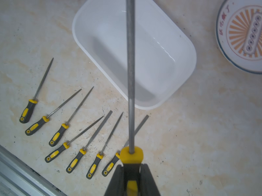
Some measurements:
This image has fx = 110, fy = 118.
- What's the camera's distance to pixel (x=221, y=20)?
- 25.7 centimeters
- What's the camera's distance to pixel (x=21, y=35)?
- 30.7 centimeters
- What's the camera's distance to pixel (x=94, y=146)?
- 27.7 centimeters
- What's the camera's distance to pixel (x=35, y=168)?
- 28.4 centimeters
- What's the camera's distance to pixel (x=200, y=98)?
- 26.5 centimeters
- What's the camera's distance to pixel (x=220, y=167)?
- 25.4 centimeters
